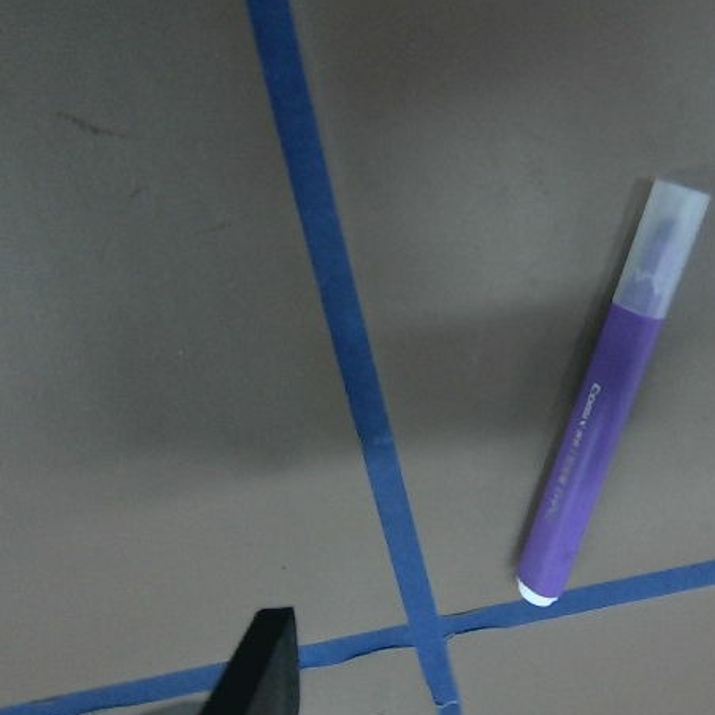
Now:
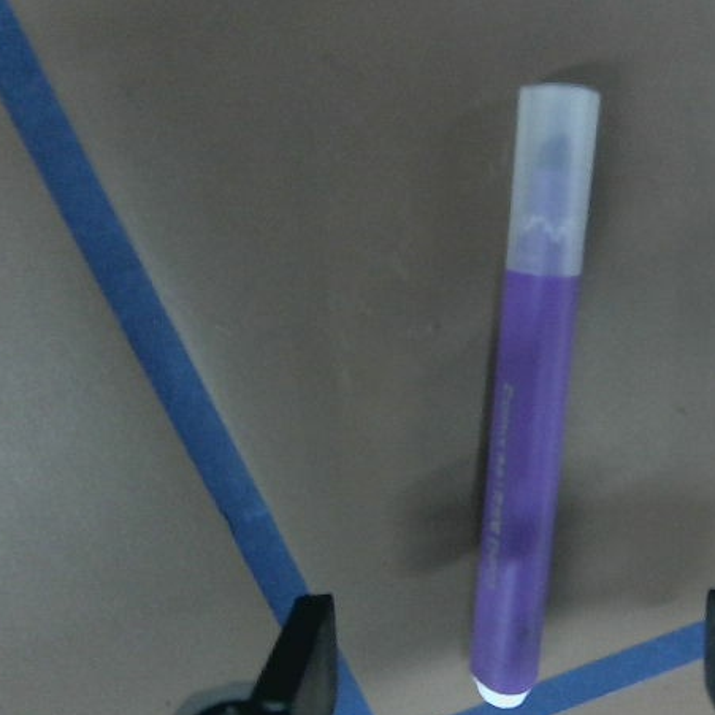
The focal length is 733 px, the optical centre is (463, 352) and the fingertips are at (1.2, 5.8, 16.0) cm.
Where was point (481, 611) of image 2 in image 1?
[536, 536]
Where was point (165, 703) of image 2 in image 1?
[281, 567]
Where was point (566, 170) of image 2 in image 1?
[674, 244]
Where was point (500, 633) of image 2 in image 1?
[549, 554]
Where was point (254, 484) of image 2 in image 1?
[387, 419]
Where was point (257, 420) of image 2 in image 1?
[399, 375]
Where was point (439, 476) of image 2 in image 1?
[521, 433]
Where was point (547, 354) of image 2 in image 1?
[631, 369]
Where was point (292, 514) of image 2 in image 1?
[410, 443]
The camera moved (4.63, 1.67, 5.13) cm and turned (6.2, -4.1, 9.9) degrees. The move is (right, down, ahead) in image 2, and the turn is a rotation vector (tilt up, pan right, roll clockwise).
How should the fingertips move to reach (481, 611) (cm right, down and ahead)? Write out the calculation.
In image 1: (536, 536)
Lens distortion: small
Corrected for the turn = (536, 536) rotated by (-6.2, 4.1, -9.9) degrees = (632, 604)
Parallax in x = 632 − 481 = 151 px
Pixels from centre = 632 − 463 = 169 px
Depth = (focal length × move right − pixels from centre × move ahead) / parallax = (733 × 4.63 − 169 × 5.13) / 151 = (3393.79 − 866.97) / 151 = 2526.82 / 151 = 16.7 cm
Right of the camera = (x − centre x) × depth / focal length = (481 − 463) × 16.7 / 733 = 0.4 cm
Down from the camera = (y − centre y) × depth / focal length = (611 − 352) × 16.7 / 733 = 5.9 cm
From the fingertips = (right, down, depth) − fingertips = (0.4, 5.9, 16.7) − (1.2, 5.8, 16.0) = (-0.8, 0.1, 0.7) cm
If I closed now, would that point be between the fingertips? maybe
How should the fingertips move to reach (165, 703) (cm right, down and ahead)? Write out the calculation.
In image 1: (281, 567)
Lens distortion: small
Corrected for the turn = (281, 567) rotated by (-6.2, 4.1, -9.9) degrees = (377, 677)
Parallax in x = 377 − 165 = 212 px
Pixels from centre = 377 − 463 = -86 px
Depth = (focal length × move right − pixels from centre × move ahead) / parallax = (733 × 4.63 − (-86) × 5.13) / 212 = (3393.79 − (-441.18)) / 212 = 3834.97 / 212 = 18.1 cm
Right of the camera = (x − centre x) × depth / focal length = (165 − 463) × 18.1 / 733 = -7.4 cm
Down from the camera = (y − centre y) × depth / focal length = (703 − 352) × 18.1 / 733 = 8.7 cm
From the fingertips = (right, down, depth) − fingertips = (-7.4, 8.7, 18.1) − (1.2, 5.8, 16.0) = (-8.6, 2.9, 2.1) cm
If I closed now, would that point be between the fingertips? no
